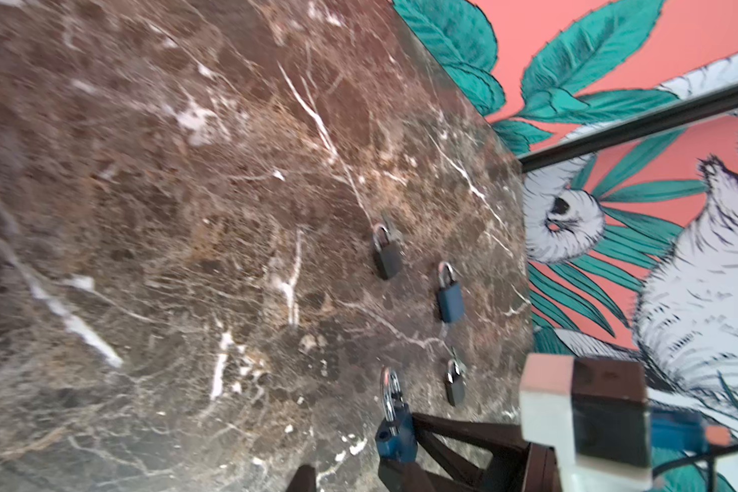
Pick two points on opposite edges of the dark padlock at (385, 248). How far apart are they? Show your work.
Actual size ≈ 5.2 cm
Endpoints: (381, 224), (391, 277)
Size in the image = √((391 − 381)² + (277 − 224)²) = 54 px
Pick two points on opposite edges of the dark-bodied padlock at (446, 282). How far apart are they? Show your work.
Actual size ≈ 7.4 cm
Endpoints: (443, 261), (454, 321)
Size in the image = √((454 − 443)² + (321 − 261)²) = 61 px
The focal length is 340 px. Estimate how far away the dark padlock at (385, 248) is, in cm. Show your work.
Distance = focal length × actual size ÷ size in the image = 340 × 5.2 ÷ 54 = 32.7 cm
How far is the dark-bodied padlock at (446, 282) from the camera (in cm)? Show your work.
Distance = focal length × actual size ÷ size in the image = 340 × 7.4 ÷ 61 = 41.2 cm
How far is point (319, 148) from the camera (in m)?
0.293
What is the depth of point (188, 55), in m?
0.214
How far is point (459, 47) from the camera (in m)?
0.518
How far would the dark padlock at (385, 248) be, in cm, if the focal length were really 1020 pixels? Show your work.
Distance = focal length × actual size ÷ size in the image = 1020 × 5.2 ÷ 54 = 98.2 cm
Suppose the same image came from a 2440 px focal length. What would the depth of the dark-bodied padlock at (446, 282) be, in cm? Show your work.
Distance = focal length × actual size ÷ size in the image = 2440 × 7.4 ÷ 61 = 296.0 cm
